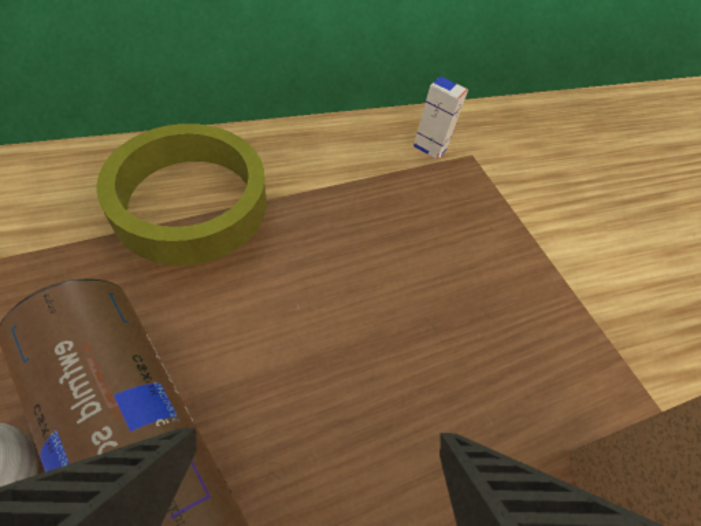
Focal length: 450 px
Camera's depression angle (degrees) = 56
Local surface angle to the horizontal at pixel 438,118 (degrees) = 90
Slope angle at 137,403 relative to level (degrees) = 30
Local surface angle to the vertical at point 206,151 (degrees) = 0
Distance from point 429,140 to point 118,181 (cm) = 21
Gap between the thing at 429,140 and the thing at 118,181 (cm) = 12
